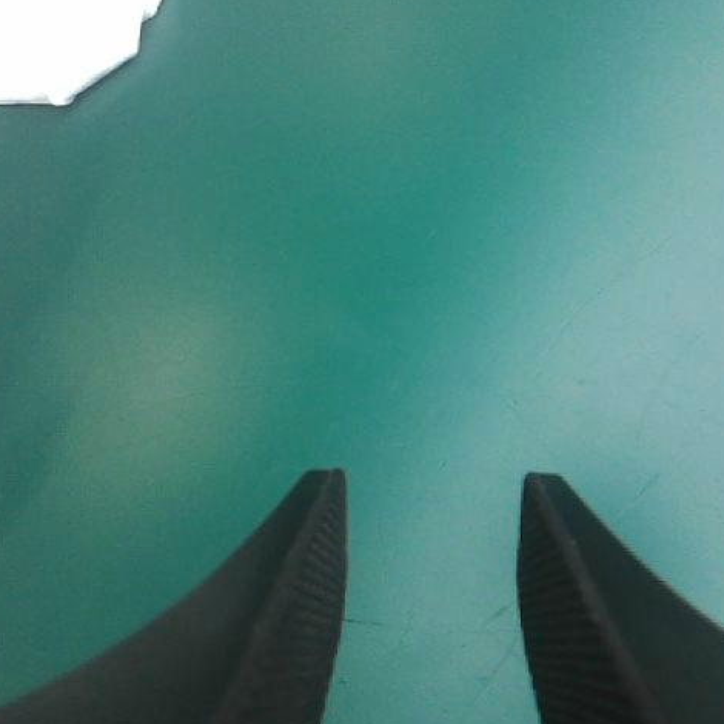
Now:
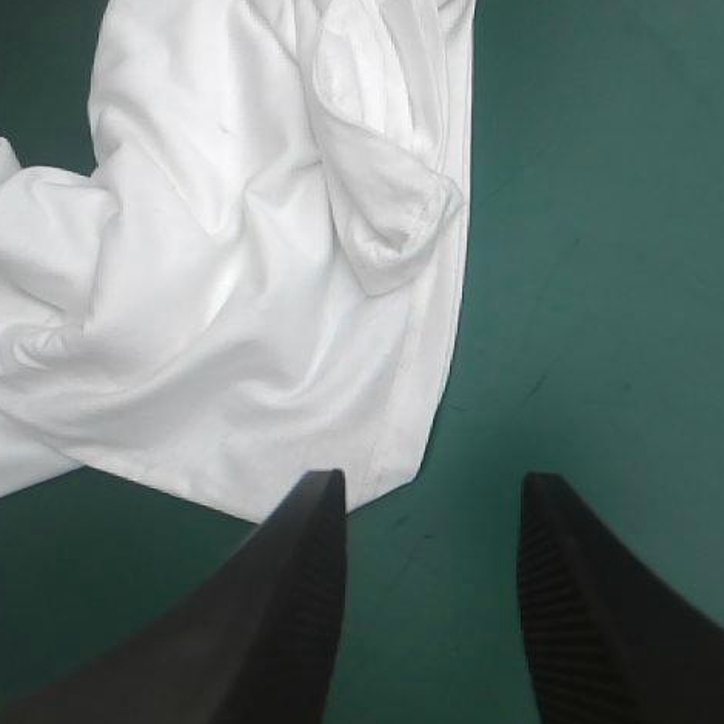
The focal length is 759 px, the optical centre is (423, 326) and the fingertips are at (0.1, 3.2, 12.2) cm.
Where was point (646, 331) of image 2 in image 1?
out of view
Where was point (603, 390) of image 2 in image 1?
[718, 495]
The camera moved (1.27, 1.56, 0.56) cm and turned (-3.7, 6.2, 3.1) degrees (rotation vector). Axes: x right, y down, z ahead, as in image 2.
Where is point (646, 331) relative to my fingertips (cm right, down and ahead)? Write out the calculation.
Match in image 1: out of view, so can't triangulate
Depth: about 32.3 cm
Right of the camera = (x - centre x) * depth / focal length = (646 - 423) * 32.3 / 759 = 9.5 cm
Down from the camera = (y - centre y) * depth / focal length = (331 - 326) * 32.3 / 759 = 0.2 cm
Offset = (right, down, depth) - fingertips = (9.5, 0.2, 32.3) - (0.1, 3.2, 12.2) = (9.4, -3.0, 20.1) cm
Between the fingers? no
